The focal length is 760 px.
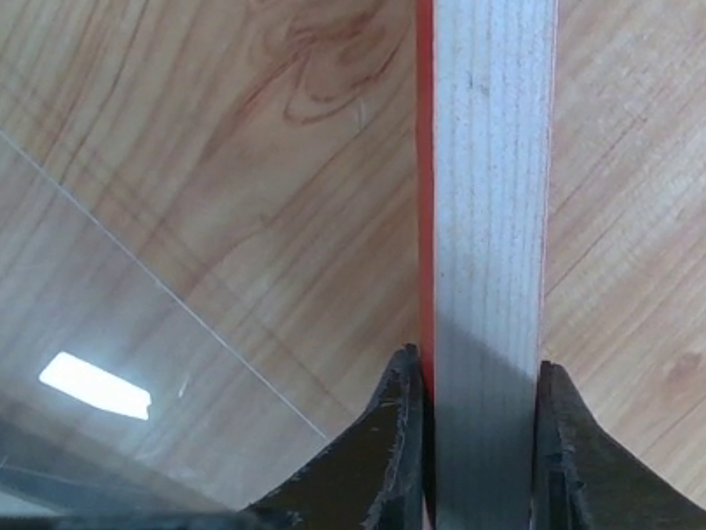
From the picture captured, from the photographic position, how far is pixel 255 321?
15.4cm

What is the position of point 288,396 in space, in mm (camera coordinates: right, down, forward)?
(-13, 27, 159)

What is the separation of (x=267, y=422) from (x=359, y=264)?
39mm

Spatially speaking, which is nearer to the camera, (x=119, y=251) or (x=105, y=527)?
(x=105, y=527)

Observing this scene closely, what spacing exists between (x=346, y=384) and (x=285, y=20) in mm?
71

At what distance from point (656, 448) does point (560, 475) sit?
89 mm

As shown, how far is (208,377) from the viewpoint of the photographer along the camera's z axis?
6.20 inches

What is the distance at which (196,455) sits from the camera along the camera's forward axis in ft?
0.532

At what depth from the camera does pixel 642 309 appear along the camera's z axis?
15.4 cm

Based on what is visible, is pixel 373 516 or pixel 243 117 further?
pixel 243 117

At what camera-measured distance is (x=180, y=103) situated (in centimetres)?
14.3

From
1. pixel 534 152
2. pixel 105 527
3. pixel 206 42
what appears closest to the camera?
pixel 105 527

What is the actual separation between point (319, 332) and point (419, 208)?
0.032m

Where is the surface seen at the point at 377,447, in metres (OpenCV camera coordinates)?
(0.003, 0.023, 0.098)

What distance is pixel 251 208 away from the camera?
14.8 cm

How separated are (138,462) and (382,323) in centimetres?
5.7

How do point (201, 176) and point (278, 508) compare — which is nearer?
point (278, 508)

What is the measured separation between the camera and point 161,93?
0.143m

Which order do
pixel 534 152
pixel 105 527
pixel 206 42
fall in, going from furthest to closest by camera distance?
pixel 206 42, pixel 534 152, pixel 105 527

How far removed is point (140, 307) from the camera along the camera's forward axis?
0.153m

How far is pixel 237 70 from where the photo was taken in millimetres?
141

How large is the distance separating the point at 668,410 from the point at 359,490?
0.341 ft

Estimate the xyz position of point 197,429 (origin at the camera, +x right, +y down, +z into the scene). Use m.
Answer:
(-0.031, 0.034, 0.161)
